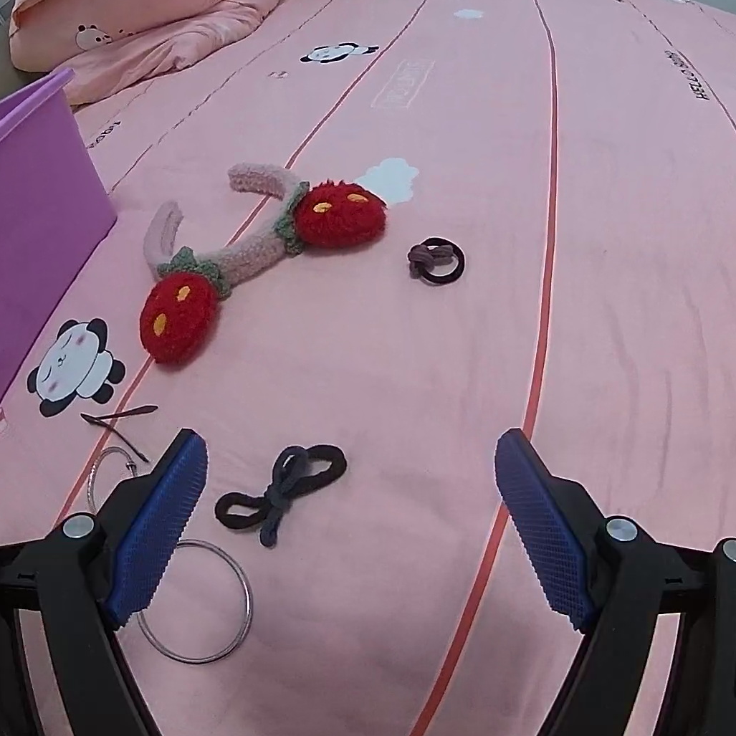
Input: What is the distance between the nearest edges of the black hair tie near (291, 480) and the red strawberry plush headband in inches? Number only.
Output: 3.8
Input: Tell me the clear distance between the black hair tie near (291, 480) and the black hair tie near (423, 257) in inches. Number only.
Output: 5.0
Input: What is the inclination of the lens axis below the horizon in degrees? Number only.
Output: 58
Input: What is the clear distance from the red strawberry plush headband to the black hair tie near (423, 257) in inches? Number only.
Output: 1.2
